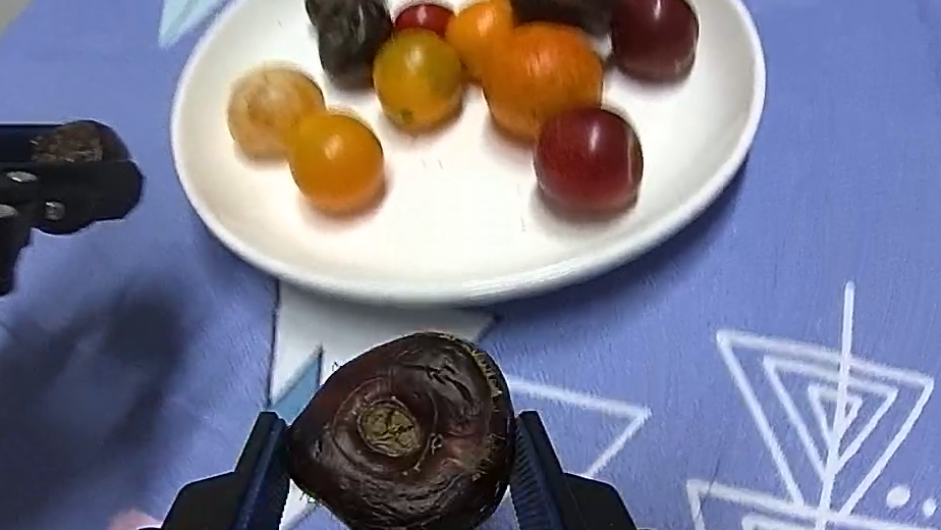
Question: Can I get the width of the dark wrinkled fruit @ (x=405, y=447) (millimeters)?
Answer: 39

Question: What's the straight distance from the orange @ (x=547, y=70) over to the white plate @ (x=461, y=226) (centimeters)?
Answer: 6.5

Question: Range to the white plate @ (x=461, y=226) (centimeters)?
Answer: 23.0

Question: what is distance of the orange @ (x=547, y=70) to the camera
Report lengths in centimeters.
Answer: 21.3

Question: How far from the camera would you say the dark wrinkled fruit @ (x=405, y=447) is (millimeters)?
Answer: 108

